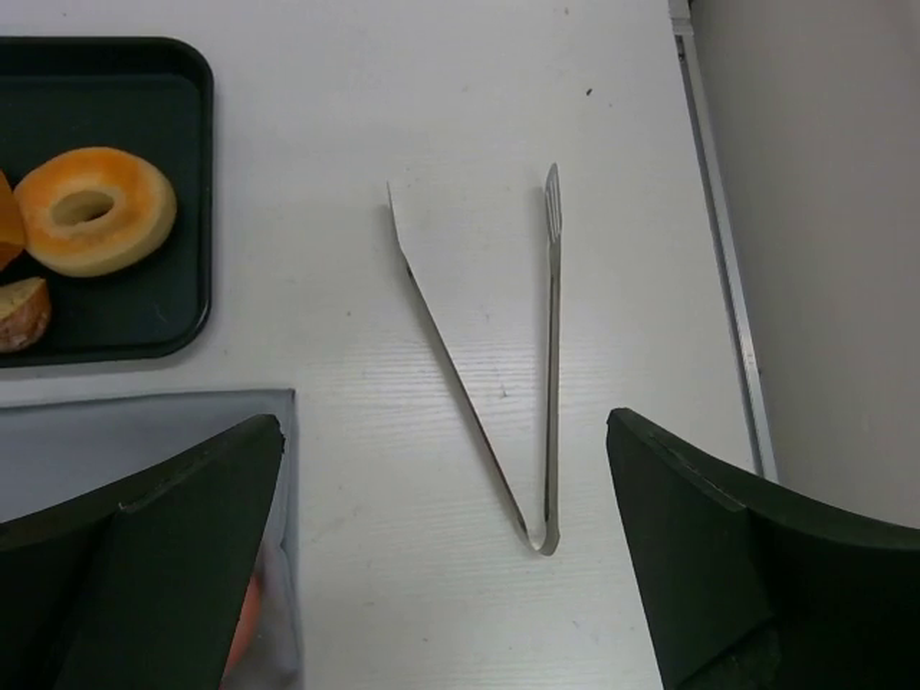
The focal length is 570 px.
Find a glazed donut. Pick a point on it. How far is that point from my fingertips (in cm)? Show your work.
Where the fingertips would meet: at (442, 422), depth ≈ 14.9 cm
Glazed donut: at (97, 207), depth ≈ 37.5 cm
Forward = object depth − fingertip depth = 37.5 − 14.9 = 22.6 cm
Right of the fingertips ≈ -23.9 cm
Down from the fingertips ≈ -11.4 cm
Distance = √(forward² + right² + down²) = √(22.6² + (-23.9)² + (-11.4)²) = 34.8 cm
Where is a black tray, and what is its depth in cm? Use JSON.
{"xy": [132, 94], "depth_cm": 41.9}
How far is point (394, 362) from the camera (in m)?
0.394
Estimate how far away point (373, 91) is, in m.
0.440
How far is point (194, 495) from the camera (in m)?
0.101
